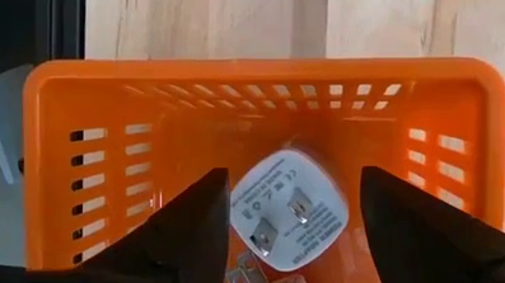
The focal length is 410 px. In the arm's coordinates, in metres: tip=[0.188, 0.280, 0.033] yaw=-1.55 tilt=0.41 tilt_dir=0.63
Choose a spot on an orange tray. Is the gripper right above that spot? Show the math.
Orange tray: pixel (54, 138)
Going straight down, the gripper lands at: (309, 179)
Gap right in the picture ~ -0.066 m
Gap up in the picture ~ 0.011 m
Picture right, in the arm's axes = (cos(yaw), sin(yaw)) = (cos(-1.55), sin(-1.55)) = (0.021, -1.000)
Picture up, in the arm's axes = (-sin(yaw), cos(yaw)) = (1.000, 0.021)
Move = gap right * picture right + gap up * picture up = -0.066 * (0.021, -1.000) + 0.011 * (1.000, 0.021) = (0.010, 0.066) m
New position = tip + move = (0.188, 0.280) + (0.010, 0.066) = (0.198, 0.346) m
Distance to move = sqrt(0.010**2 + 0.066**2) = 0.067 m
Lined up (within 0.02 m)? 0.067 >= 0.02, so no
